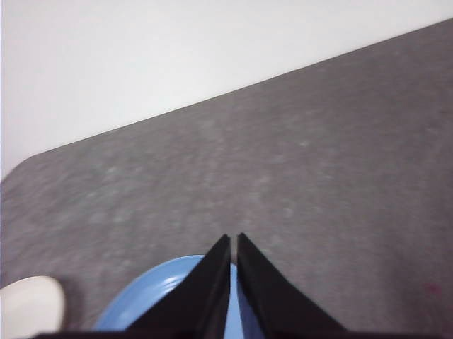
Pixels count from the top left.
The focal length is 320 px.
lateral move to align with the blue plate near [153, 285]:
left 93mm
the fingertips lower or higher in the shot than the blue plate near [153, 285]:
higher
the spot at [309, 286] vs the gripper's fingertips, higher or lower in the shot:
lower
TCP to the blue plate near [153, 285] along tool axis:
196mm
